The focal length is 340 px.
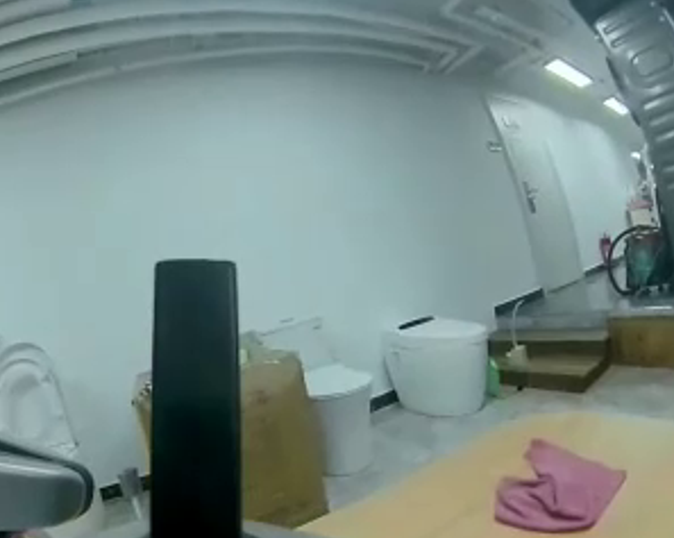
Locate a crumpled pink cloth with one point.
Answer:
(557, 486)

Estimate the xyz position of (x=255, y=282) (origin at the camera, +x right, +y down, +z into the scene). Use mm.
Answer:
(-439, 67, 1882)

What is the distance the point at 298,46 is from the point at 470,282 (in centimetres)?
205.5

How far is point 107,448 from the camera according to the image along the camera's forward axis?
1.292m

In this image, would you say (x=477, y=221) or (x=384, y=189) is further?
(x=477, y=221)

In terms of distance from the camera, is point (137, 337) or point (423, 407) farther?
point (423, 407)

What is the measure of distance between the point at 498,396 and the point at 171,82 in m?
2.644

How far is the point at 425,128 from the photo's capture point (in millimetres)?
2900

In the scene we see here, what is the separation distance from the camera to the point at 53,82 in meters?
1.494

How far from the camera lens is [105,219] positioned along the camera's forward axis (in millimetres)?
1543

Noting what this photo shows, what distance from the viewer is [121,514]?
1.119 meters

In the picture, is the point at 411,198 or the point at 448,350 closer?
the point at 448,350

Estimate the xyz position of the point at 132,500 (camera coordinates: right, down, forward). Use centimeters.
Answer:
(-64.5, 78.2, 83.7)

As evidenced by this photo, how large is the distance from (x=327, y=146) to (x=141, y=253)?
4.530ft

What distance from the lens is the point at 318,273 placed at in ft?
6.888

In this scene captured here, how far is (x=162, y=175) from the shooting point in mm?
1747

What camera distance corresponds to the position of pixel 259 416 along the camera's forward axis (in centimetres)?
96.8

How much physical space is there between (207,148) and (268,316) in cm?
103.7
